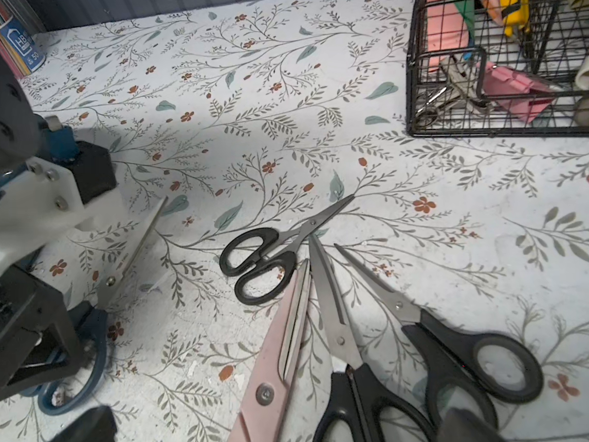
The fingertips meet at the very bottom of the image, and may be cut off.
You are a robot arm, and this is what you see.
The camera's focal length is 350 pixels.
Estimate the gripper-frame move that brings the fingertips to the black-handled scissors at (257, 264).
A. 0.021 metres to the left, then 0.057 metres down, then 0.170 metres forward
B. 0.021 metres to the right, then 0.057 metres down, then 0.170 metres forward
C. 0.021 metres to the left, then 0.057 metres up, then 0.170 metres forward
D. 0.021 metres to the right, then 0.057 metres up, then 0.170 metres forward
A
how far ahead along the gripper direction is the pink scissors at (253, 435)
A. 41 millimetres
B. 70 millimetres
B
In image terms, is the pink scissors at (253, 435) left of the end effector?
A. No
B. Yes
B
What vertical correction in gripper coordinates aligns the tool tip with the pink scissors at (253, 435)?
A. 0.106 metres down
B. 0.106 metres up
A
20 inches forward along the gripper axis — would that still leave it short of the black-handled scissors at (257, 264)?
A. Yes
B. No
B
